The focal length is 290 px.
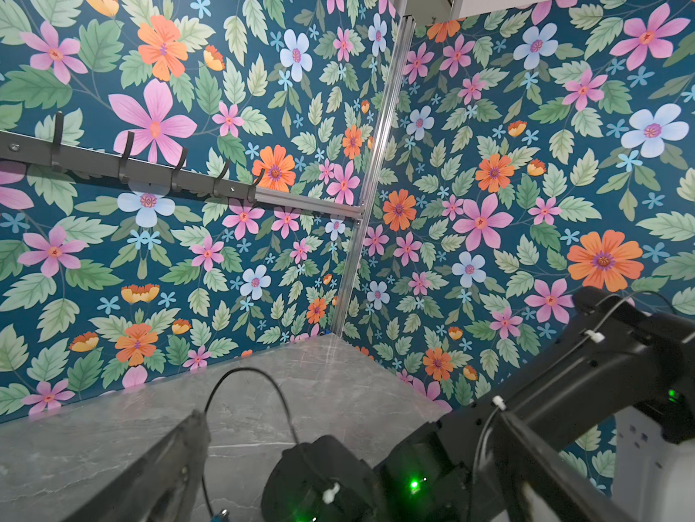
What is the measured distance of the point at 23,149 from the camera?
1.285 feet

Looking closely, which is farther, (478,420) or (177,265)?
(177,265)

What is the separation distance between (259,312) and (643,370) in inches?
29.31

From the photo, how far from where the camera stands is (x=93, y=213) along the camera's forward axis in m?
0.493

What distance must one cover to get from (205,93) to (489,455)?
0.665 metres

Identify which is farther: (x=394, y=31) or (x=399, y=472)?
(x=394, y=31)

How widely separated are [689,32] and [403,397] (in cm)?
88.2

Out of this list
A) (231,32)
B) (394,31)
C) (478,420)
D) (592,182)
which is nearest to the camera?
(478,420)

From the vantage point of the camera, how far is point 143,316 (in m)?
0.590

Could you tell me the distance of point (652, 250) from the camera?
0.551 m

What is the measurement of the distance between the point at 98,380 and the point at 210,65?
592 millimetres

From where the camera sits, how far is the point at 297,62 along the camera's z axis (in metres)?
0.668

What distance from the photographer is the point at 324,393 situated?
69.7cm

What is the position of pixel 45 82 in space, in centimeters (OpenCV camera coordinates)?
(-41.5, -23.1, 41.3)

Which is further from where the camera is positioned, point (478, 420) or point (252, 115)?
point (252, 115)

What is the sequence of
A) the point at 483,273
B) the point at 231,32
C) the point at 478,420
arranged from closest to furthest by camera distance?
the point at 478,420 < the point at 231,32 < the point at 483,273

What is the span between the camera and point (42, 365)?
1.619ft

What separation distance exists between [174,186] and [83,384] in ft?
1.247

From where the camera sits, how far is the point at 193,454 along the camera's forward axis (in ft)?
0.265

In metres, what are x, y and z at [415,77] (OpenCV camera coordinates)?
(0.205, -0.514, 0.879)

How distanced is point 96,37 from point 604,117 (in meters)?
0.908

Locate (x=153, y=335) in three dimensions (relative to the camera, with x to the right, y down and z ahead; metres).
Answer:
(-0.400, 0.145, 0.613)

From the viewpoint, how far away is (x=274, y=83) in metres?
0.646
